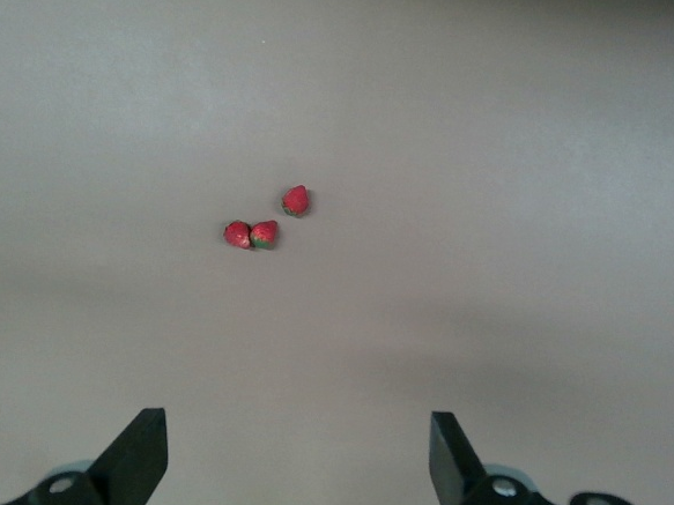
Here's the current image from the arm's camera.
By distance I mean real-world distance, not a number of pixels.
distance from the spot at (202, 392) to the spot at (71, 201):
30 cm
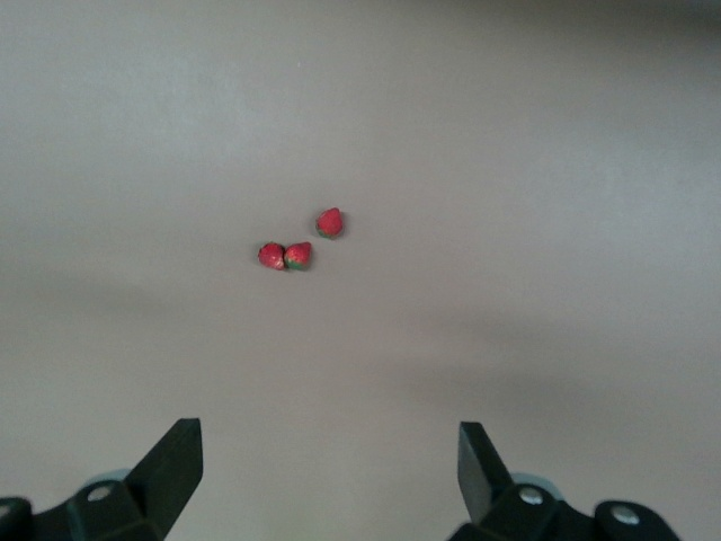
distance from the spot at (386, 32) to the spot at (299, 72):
11 cm
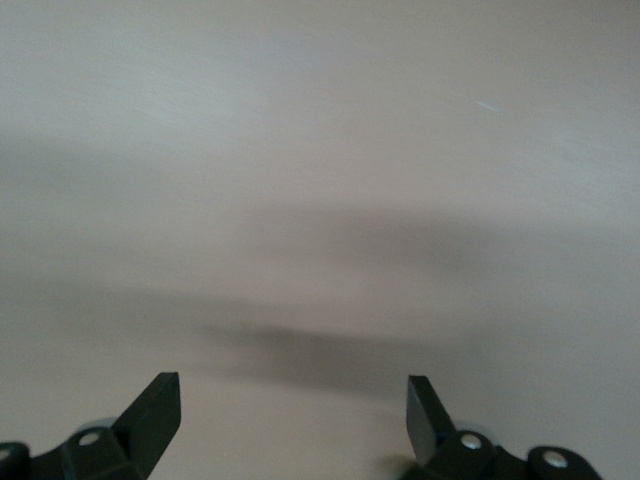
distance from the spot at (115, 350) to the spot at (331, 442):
15 cm
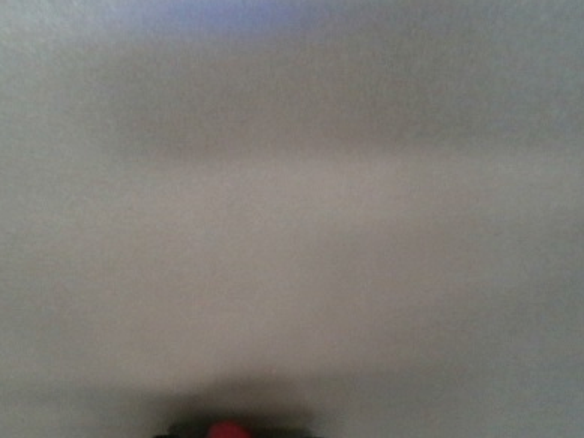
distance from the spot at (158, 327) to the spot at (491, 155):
9 cm
